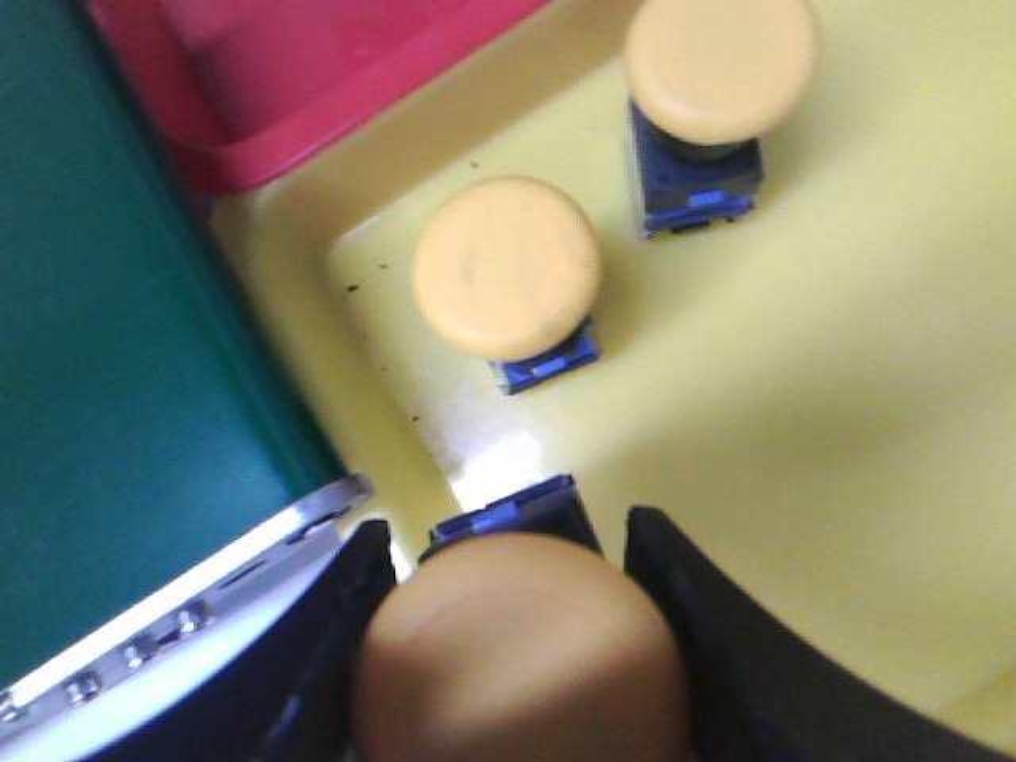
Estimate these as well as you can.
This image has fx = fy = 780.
Carrying the yellow button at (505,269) to the yellow tray at (799,389) means a horizontal move to the right in the frame.
Vertical direction in the photo, the yellow tray at (799,389) to the yellow button: up.
